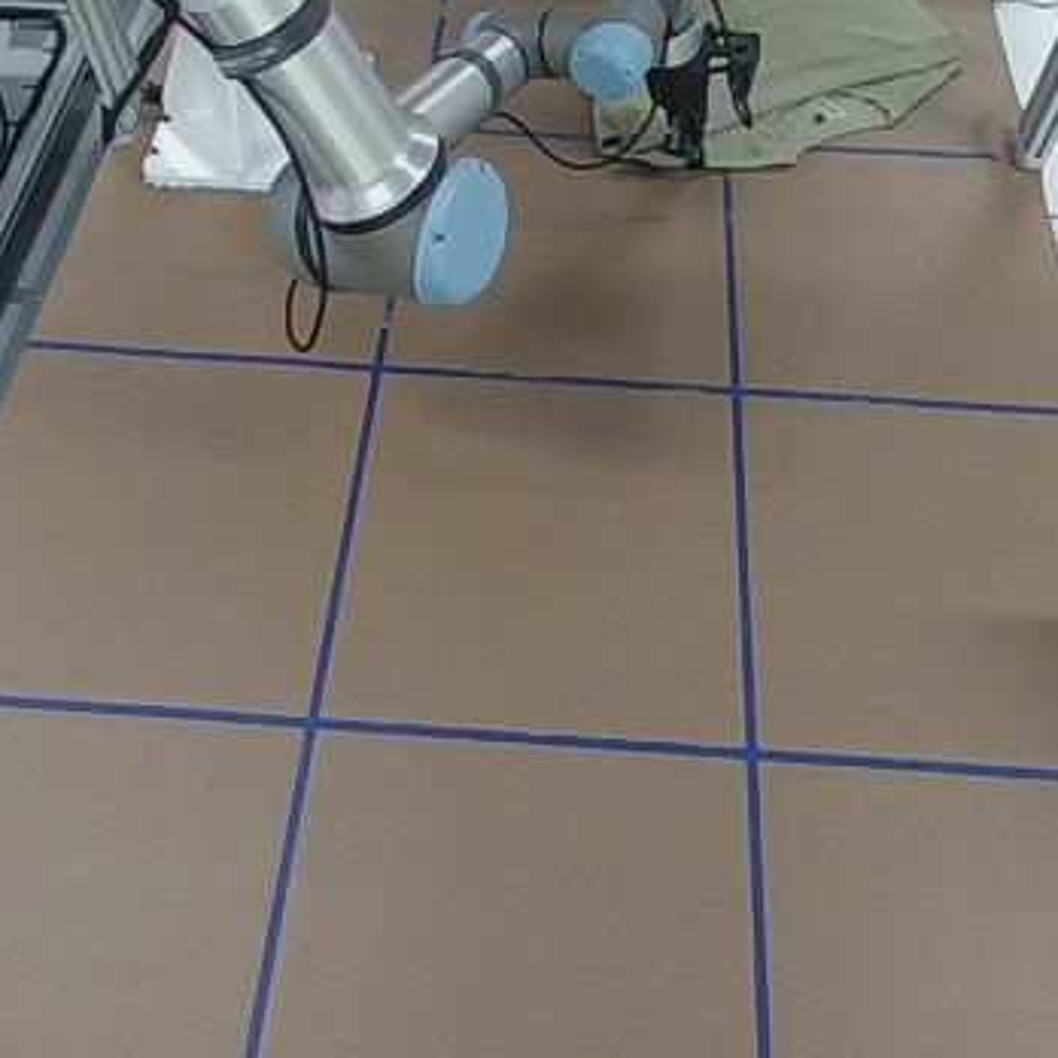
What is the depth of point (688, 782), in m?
0.994
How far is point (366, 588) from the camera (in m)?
1.101
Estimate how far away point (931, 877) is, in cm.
95.1
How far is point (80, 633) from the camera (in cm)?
107.4
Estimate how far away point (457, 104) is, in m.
1.108
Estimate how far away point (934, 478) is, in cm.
117.9
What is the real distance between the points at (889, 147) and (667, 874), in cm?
95.9
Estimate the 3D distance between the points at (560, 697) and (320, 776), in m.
0.226
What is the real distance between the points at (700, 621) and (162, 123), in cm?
94.5
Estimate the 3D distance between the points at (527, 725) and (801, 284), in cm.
62.8
